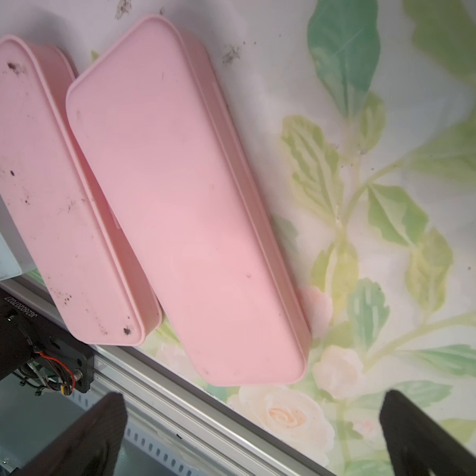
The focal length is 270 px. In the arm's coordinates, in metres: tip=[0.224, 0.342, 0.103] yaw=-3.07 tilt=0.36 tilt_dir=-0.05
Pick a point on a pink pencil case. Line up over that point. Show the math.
Pink pencil case: at (11, 88)
Going straight down, the gripper lands at: (303, 273)
Offset right in the image ≈ -0.178 m
Offset up in the image ≈ 0.101 m
Image right, in the arm's axes = (cos(yaw), sin(yaw)) = (cos(-3.07), sin(-3.07)) = (-0.997, -0.072)
Image up, in the arm's axes = (-sin(yaw), cos(yaw)) = (0.072, -0.997)
Move = offset right * image right + offset up * image up = -0.178 * (-0.997, -0.072) + 0.101 * (0.072, -0.997) = (0.185, -0.088) m
Target = tip + move = (0.224, 0.342) + (0.185, -0.088) = (0.409, 0.254) m
Distance to move = sqrt(0.185^2 + (-0.088)^2) = 0.205 m
Lined up already (within 0.02 m)? 0.205 >= 0.02, so no
